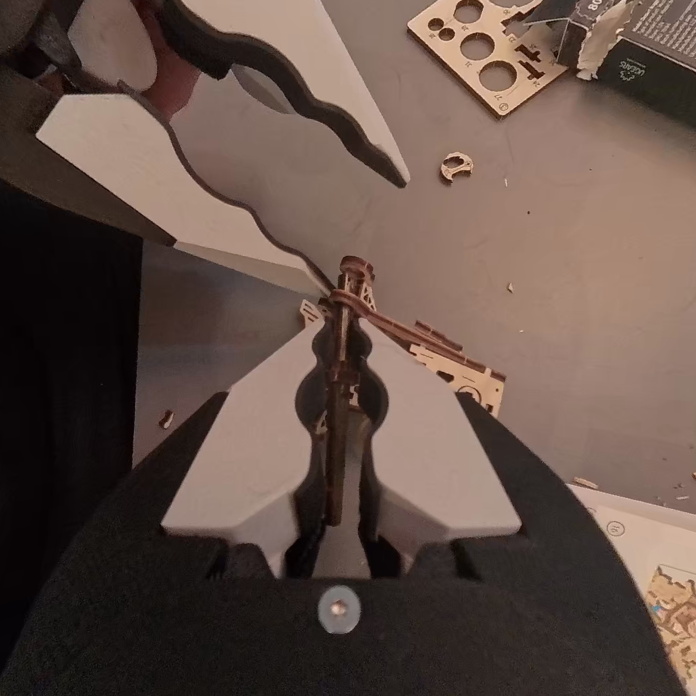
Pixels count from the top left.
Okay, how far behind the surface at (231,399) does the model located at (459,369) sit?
about 6.5cm
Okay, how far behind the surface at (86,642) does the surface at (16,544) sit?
about 13.1cm
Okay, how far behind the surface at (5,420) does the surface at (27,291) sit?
about 3.3cm
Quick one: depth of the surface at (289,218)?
about 22.1cm
